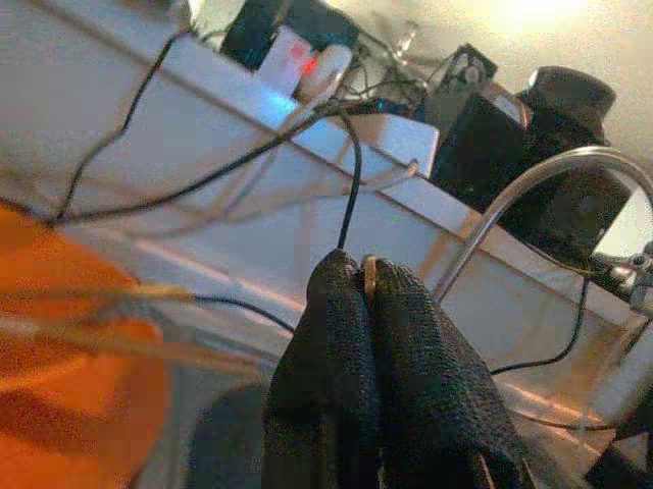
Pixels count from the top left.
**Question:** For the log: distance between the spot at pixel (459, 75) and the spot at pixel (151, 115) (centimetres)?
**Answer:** About 50.3 centimetres apart.

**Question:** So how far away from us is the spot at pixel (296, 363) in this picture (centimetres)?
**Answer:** About 6.5 centimetres from the camera.

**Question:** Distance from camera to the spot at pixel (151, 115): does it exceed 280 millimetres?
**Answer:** Yes.

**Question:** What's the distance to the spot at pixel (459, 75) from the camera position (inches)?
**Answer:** Approximately 26.2 inches.

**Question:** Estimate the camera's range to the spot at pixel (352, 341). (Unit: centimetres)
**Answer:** The camera is 6.5 centimetres from the spot at pixel (352, 341).

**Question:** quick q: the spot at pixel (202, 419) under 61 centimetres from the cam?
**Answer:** Yes.

